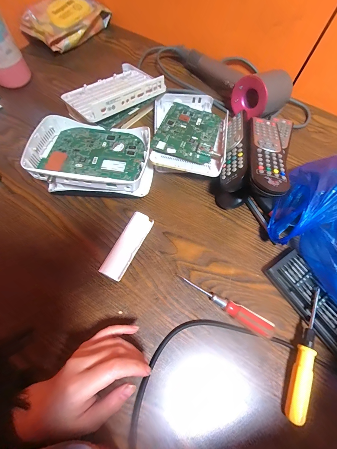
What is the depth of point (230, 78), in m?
0.392
